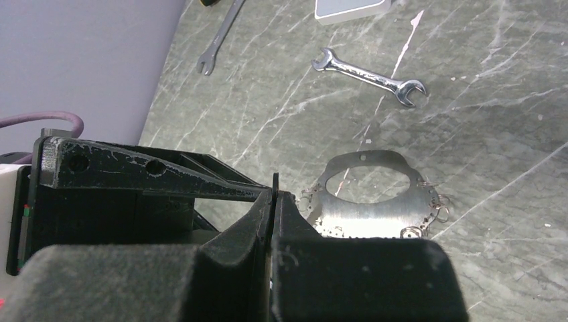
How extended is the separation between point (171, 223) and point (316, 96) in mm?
304

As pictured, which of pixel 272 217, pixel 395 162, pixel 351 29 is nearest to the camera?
pixel 272 217

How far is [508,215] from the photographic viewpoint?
0.300 m

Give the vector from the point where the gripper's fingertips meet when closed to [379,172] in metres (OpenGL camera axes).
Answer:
(0.123, 0.003, -0.227)

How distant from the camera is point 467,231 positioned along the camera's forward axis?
319 millimetres

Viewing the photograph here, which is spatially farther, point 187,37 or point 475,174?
point 187,37

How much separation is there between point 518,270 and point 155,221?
0.344 metres

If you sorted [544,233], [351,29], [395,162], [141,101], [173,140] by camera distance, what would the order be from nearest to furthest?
[544,233] < [395,162] < [351,29] < [173,140] < [141,101]

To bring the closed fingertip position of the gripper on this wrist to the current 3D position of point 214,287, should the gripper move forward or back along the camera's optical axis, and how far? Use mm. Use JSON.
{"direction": "back", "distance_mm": 108}

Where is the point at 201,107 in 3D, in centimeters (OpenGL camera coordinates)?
(-17.5, 10.3, -57.7)

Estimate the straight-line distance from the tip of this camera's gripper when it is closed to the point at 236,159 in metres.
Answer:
0.376

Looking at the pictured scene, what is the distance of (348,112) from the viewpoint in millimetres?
407

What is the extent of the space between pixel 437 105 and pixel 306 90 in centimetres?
18.7

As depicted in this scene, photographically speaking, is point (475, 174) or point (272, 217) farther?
point (475, 174)

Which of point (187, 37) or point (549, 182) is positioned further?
point (187, 37)

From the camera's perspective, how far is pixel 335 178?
409 millimetres

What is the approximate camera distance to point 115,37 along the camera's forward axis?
22.97 inches

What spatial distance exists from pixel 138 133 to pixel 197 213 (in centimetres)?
29.4

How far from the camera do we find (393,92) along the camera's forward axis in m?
0.371

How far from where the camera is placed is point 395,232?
14.17 inches

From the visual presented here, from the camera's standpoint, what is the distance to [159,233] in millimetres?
184

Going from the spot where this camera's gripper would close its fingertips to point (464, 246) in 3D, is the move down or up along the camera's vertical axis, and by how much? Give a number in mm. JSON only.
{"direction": "down", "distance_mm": 77}

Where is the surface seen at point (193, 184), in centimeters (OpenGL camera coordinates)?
(-5.1, -1.3, -15.6)

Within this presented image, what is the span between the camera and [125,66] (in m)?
0.621

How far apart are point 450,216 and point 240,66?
410mm

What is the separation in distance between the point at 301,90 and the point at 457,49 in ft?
0.698

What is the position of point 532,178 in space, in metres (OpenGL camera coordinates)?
(0.247, -0.019, -0.292)
